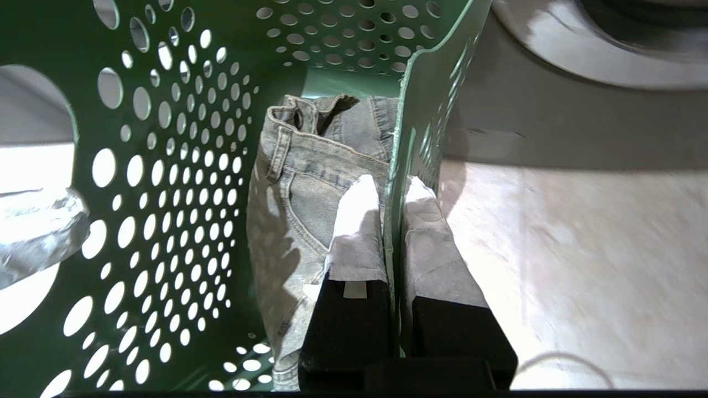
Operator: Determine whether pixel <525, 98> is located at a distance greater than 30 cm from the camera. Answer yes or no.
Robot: yes
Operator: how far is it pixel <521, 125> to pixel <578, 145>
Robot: 6.9 cm
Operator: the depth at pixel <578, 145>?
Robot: 41.5 cm
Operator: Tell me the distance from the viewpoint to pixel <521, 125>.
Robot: 42.1 cm
